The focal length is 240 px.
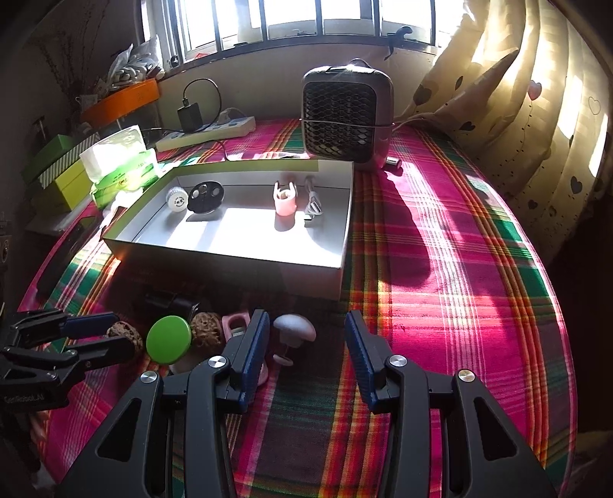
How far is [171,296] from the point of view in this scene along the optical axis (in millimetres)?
147

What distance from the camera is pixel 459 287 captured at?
6.24 inches

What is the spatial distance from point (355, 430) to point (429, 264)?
0.453 ft

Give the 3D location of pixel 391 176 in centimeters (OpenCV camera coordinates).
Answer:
(11.2, -10.3, 27.6)

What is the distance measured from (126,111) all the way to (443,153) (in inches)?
30.22

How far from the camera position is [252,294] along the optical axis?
0.561 feet

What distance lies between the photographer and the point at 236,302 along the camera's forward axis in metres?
0.167

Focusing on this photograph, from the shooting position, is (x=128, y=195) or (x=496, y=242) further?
(x=128, y=195)

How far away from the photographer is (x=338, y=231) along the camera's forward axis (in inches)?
8.17

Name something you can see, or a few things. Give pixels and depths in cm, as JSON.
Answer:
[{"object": "green-capped mushroom", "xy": [168, 338], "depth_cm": 11.7}]

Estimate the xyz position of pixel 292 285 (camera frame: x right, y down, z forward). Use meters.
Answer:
(-0.008, 0.019, 0.156)

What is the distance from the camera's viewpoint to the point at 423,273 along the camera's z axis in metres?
0.171

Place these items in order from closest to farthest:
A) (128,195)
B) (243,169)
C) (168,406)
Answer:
(168,406) → (243,169) → (128,195)

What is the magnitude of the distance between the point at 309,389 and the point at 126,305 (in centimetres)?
17.7

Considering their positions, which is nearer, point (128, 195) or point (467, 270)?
point (467, 270)

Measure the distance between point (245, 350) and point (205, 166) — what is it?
25.7cm

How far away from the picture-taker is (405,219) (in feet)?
0.717

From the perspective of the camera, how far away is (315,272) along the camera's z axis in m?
0.141
